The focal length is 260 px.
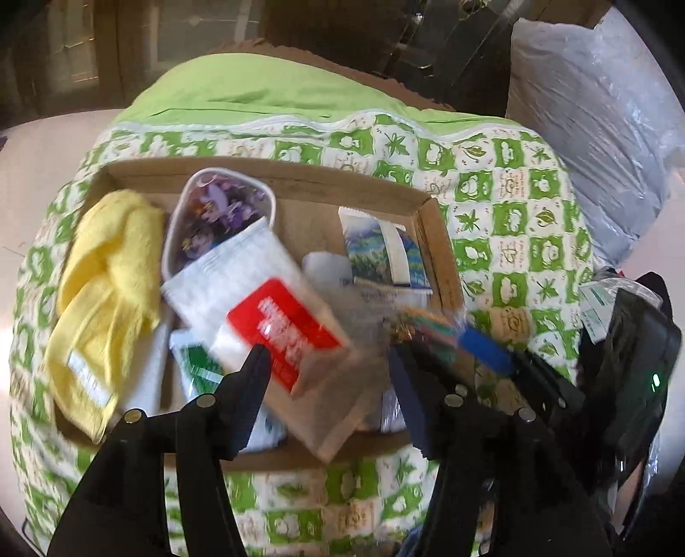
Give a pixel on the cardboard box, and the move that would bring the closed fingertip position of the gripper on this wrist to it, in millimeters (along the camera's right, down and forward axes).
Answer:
[433,223], offset (98, -89, 101)

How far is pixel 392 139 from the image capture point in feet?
0.751

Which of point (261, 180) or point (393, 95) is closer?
point (261, 180)

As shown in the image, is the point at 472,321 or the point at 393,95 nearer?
the point at 472,321

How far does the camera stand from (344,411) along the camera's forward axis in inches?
5.58

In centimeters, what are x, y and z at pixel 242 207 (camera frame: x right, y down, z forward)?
(-6.2, -5.2, 17.5)

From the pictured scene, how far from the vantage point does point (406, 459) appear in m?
0.180

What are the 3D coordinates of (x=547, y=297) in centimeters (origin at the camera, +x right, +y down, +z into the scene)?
(23.5, 1.8, 21.2)

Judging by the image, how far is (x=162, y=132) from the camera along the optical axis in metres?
0.197

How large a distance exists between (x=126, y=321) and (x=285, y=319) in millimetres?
93

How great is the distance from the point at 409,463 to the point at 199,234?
0.793 ft

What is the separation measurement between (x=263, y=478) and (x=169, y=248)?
168mm

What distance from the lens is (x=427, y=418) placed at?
0.067 metres

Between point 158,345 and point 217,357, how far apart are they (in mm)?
43

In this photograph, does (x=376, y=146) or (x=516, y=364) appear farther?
(x=376, y=146)

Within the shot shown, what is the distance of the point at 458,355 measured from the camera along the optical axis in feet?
0.621

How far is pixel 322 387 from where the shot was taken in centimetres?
13.8

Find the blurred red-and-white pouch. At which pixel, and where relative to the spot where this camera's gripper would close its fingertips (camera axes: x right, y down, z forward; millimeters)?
(266, 300), offset (-35, -24, 14)

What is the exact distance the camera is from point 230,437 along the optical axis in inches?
2.54

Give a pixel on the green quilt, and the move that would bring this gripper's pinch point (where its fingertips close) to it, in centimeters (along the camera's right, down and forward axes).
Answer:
(514, 206), offset (19.8, -11.5, 9.3)
